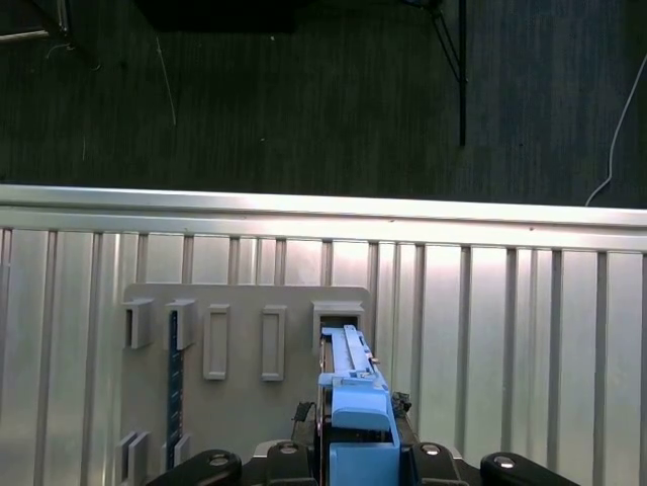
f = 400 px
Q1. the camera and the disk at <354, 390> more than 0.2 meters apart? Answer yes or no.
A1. No

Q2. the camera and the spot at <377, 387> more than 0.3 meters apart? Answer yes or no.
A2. No

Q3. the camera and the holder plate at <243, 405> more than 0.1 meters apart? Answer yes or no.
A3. Yes

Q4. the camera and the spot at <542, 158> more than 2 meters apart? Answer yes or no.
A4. No

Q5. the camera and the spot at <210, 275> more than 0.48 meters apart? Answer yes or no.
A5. No

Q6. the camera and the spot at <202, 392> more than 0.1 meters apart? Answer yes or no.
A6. Yes

